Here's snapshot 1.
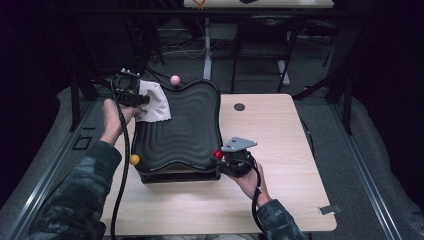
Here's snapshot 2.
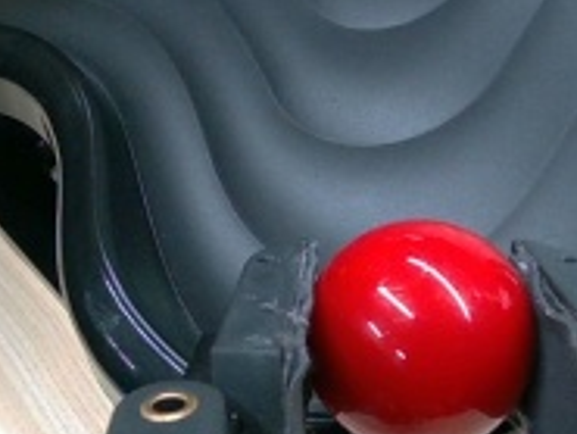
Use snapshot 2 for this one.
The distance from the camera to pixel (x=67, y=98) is 0.17m.
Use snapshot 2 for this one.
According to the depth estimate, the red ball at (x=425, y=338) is 0.08m from the camera.
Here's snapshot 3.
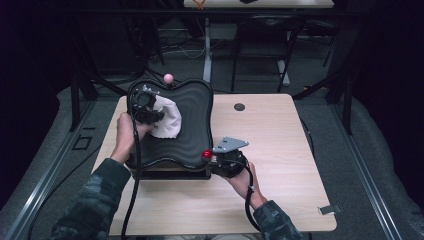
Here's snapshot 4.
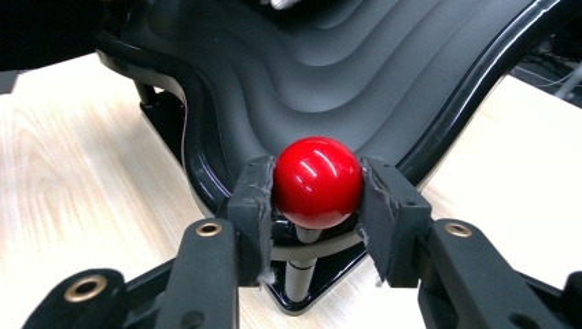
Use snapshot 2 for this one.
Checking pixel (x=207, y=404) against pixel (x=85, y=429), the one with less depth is pixel (x=207, y=404).
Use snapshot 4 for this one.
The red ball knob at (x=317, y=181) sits 0.09m from the camera.
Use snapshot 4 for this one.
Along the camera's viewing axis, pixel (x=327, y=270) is 0.21m out.
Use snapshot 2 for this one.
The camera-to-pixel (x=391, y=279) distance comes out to 0.09m.
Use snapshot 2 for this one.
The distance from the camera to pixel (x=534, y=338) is 0.09m.
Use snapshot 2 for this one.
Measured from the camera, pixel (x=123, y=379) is 0.12m away.
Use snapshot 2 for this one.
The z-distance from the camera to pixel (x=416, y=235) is 0.09m.
